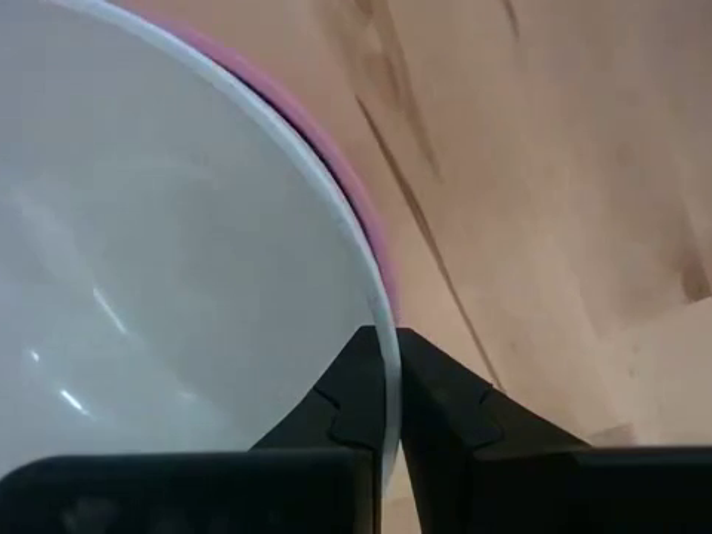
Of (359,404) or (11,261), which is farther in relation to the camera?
(11,261)

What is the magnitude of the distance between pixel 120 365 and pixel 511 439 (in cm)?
12.0

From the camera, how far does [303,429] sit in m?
0.062

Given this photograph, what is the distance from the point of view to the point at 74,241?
0.429ft

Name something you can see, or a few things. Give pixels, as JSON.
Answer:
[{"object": "pink bowl", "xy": [358, 200]}]

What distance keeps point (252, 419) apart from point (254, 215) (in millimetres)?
58

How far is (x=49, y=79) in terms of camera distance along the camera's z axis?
0.351 feet

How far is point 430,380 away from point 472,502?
0.022m

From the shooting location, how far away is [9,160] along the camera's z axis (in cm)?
11.9

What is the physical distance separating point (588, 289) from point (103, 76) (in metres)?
0.172

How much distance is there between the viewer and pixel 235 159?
0.111 m

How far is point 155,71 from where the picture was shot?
103 millimetres

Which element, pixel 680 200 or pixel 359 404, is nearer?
pixel 359 404

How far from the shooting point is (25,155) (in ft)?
0.389

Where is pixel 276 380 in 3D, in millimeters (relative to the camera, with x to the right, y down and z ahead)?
(-22, 31, 131)

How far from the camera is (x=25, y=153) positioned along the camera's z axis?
0.388ft

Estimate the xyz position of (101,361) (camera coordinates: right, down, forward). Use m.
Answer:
(-0.075, 0.028, 0.141)

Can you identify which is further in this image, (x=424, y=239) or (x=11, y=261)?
(x=424, y=239)
